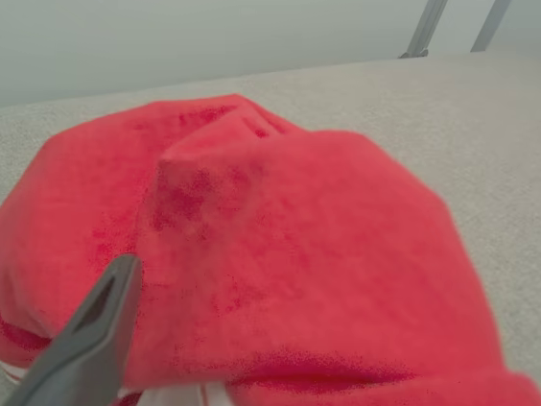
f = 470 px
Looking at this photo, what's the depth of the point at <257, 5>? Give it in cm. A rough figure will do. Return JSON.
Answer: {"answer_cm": 81}
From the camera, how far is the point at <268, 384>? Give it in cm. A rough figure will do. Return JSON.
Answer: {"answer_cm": 8}
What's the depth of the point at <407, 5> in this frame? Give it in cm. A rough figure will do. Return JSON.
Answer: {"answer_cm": 107}
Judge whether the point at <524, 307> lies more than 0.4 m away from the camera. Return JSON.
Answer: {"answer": false}
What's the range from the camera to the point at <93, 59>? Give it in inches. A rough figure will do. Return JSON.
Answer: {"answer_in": 27}
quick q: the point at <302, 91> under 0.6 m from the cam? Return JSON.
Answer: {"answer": true}
